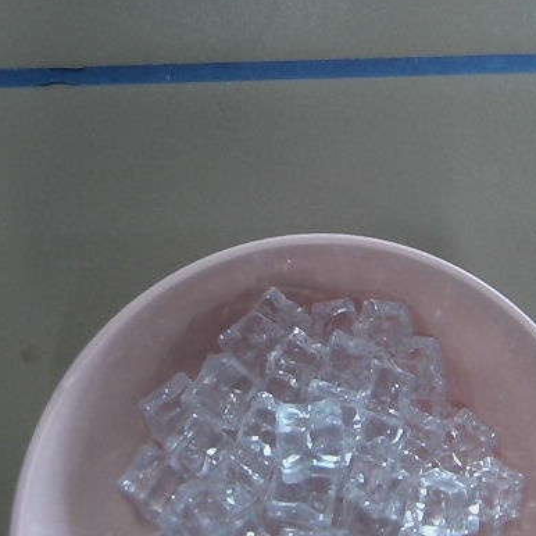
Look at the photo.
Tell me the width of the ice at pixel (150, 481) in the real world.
roughly 0.023 m
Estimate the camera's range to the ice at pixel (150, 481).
roughly 0.267 m
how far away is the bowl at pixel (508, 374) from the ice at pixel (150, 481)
roughly 0.151 m
